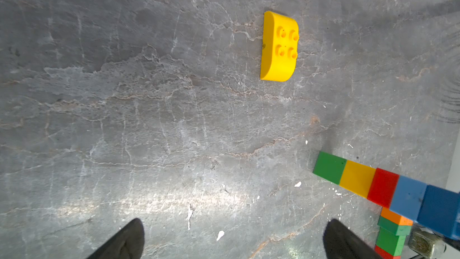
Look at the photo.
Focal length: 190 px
The camera is separated from the light blue lego brick near column 408, row 195 by 16.6 centimeters.
The estimate for the length of the light blue lego brick near column 408, row 195 is 3.2 centimeters.
